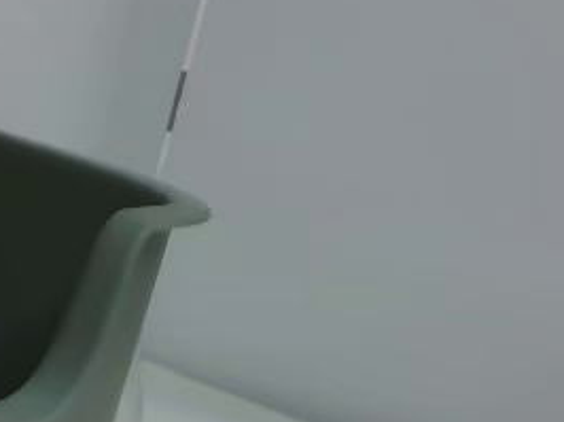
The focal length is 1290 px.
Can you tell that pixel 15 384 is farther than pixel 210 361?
No

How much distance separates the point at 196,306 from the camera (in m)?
0.891

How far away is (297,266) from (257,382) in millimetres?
86

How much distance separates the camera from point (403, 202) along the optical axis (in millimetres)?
853

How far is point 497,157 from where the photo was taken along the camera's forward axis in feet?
2.748

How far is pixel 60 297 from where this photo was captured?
0.339m

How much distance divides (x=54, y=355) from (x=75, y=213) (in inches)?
3.46

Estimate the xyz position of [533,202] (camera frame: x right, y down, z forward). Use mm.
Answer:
(156, -4, 834)

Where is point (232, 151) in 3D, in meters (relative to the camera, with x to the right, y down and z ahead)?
(-0.034, -0.040, 0.877)

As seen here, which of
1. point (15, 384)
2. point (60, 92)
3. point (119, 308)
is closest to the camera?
point (119, 308)

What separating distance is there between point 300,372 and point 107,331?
2.055 feet

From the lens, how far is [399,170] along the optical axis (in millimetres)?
852

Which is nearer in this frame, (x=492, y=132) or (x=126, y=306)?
(x=126, y=306)

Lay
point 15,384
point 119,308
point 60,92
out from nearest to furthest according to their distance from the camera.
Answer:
point 119,308, point 15,384, point 60,92

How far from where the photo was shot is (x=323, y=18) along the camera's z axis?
85.8cm

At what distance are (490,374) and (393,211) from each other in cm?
12.3

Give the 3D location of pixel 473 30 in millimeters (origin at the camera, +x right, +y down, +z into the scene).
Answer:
(118, -111, 836)

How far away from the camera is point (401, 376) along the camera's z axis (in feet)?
2.821

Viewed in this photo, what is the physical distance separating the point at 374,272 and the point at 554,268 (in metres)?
0.113

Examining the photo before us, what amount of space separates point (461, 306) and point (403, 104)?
0.135 metres

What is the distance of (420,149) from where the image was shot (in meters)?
0.848

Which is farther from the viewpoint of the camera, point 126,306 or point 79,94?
point 79,94

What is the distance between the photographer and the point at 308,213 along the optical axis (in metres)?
0.868
